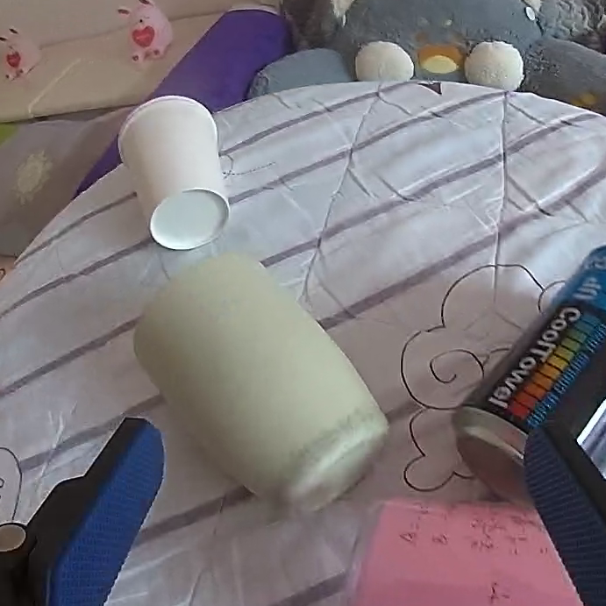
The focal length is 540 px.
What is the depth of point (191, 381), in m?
0.215
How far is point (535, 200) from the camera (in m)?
0.332
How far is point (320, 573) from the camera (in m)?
0.211
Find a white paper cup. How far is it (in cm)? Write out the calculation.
Location: (167, 142)
Edges: (135, 188), (219, 156)
Apparent span = sqrt((219 - 135)**2 + (188 - 156)**2) = 90 px
Actual span ~ 5.9 cm
Depth = focal length * actual span / apparent span = 540 * 5.9 / 90 = 35.4 cm
